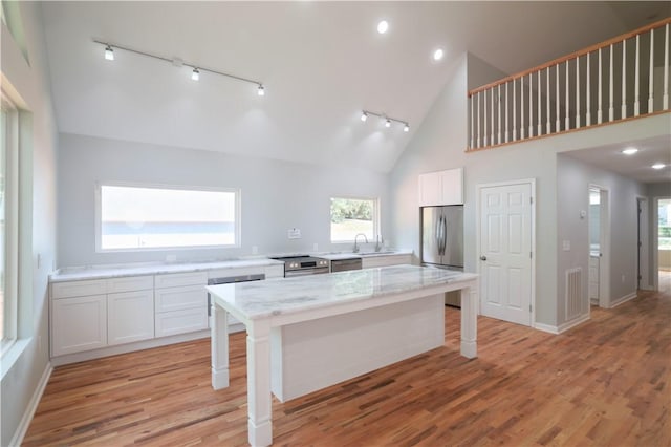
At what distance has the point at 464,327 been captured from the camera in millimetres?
3316

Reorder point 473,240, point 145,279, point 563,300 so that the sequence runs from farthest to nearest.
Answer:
1. point 473,240
2. point 563,300
3. point 145,279

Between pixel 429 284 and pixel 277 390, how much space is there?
1.54 m

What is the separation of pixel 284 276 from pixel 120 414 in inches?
95.4

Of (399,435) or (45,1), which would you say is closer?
(399,435)

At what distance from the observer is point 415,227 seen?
5.92 meters

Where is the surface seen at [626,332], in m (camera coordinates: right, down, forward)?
(3.70, 1.38, 4.07)

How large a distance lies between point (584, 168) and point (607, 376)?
9.66ft

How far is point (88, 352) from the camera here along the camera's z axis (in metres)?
3.26

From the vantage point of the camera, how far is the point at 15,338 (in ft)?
7.33

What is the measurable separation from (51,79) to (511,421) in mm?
4996

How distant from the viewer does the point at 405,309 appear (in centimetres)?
322

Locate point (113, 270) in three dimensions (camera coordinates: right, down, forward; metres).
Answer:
(-2.54, 0.53, 3.67)

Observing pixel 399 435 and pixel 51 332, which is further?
pixel 51 332

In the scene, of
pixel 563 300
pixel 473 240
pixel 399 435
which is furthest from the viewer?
pixel 473 240

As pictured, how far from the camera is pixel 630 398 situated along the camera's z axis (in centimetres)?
255

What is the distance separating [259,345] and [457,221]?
13.5 feet

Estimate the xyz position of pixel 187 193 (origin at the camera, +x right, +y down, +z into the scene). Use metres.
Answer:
(-2.06, -0.41, 4.44)

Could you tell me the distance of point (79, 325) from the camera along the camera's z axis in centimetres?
318

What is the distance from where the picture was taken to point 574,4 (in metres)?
4.69

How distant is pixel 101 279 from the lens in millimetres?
3281

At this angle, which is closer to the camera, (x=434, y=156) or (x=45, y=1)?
(x=45, y=1)

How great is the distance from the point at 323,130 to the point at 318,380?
364 cm
